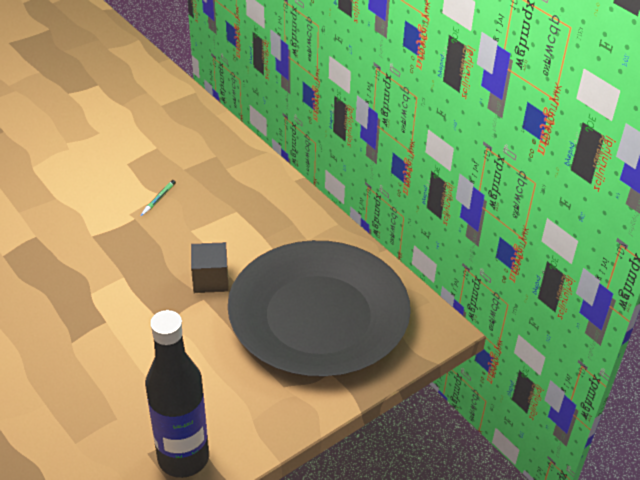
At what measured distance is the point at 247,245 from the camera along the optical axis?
4.562 ft

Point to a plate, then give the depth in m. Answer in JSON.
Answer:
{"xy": [318, 308], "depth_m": 1.302}

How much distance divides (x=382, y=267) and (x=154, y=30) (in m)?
2.056

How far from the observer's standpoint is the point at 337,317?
1292 millimetres

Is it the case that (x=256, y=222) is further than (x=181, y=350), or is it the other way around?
(x=256, y=222)

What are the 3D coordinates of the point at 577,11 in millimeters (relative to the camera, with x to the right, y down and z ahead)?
(359, -318, 1381)

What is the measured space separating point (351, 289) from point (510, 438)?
815mm

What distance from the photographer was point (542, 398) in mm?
1841

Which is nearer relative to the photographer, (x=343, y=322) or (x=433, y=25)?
(x=343, y=322)

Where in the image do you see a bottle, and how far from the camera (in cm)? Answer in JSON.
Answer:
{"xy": [176, 401], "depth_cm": 102.2}

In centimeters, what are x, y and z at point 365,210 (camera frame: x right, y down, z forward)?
(9.5, -6.2, 208.0)

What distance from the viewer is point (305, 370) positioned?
47.49 inches

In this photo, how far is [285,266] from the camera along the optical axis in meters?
1.346

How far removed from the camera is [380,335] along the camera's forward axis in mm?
1261

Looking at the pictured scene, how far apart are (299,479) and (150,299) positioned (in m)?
0.806

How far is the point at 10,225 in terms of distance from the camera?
4.624 ft

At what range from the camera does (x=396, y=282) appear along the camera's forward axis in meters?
1.315

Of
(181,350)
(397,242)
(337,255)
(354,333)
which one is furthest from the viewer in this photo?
(397,242)

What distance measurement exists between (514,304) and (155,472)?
0.869 meters
